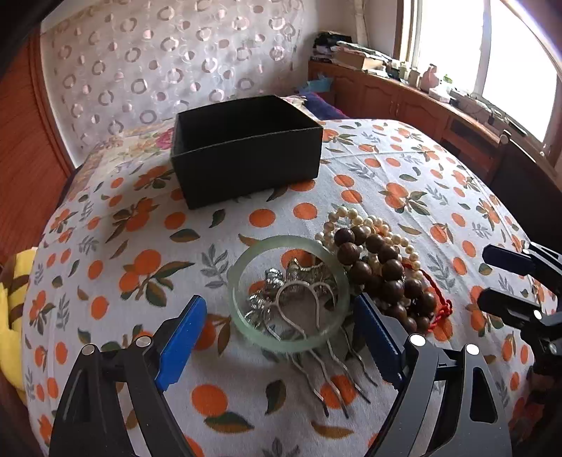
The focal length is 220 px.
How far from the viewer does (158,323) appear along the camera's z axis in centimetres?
11.9

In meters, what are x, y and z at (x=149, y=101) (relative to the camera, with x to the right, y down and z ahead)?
(-1.144, -1.199, 1.331)

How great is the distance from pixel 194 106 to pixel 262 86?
0.66 meters

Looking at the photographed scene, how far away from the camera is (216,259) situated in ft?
0.50

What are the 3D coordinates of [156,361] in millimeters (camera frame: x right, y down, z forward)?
(-46, 45, 61)

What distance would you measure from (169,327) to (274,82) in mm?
2203

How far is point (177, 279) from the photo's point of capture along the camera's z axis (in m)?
0.14

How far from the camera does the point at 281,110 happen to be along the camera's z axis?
225 millimetres

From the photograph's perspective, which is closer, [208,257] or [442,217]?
[208,257]

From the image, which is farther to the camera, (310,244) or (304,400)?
(310,244)

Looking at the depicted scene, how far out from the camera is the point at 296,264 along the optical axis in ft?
0.42

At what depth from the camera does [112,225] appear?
0.567ft

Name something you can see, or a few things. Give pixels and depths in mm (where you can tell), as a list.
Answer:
- silver hair comb (324, 370): 104 mm
- black open box (246, 165): 167 mm
- pale green bangle (236, 306)
- red cord (441, 311)
- wooden cabinet (422, 105): 915 mm

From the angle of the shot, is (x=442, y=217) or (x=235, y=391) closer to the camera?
(x=235, y=391)

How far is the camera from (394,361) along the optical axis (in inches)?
2.47

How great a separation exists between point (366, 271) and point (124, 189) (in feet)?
0.89

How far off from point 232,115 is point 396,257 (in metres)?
0.24

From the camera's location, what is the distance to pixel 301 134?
16.0 centimetres
